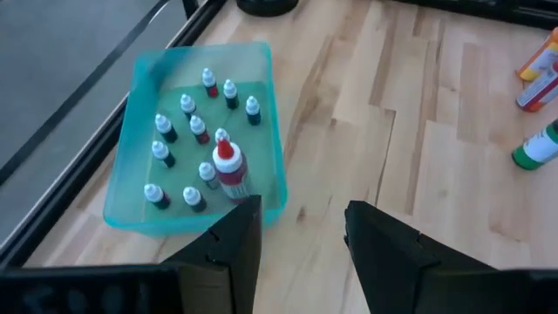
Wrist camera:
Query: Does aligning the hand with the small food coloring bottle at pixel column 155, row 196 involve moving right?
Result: no
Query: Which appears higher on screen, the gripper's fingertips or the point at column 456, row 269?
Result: the gripper's fingertips
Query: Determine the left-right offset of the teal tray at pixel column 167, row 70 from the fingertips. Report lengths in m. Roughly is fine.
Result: 0.18 m to the left
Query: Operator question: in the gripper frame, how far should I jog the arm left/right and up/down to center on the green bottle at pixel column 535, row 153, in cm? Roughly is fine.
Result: 31 cm to the right; 6 cm down
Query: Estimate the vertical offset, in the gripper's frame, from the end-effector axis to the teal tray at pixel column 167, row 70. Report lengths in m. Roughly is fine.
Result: 0.04 m up
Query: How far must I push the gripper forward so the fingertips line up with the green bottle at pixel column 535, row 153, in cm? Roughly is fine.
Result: approximately 23 cm
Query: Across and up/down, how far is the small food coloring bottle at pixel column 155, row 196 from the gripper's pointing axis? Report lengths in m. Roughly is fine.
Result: 0.15 m to the left; 0.09 m down
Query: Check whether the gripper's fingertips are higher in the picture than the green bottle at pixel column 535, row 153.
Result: no
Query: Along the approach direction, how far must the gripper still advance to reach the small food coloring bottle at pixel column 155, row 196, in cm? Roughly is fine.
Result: approximately 19 cm
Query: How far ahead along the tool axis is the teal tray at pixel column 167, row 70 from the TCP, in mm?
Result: approximately 345 mm
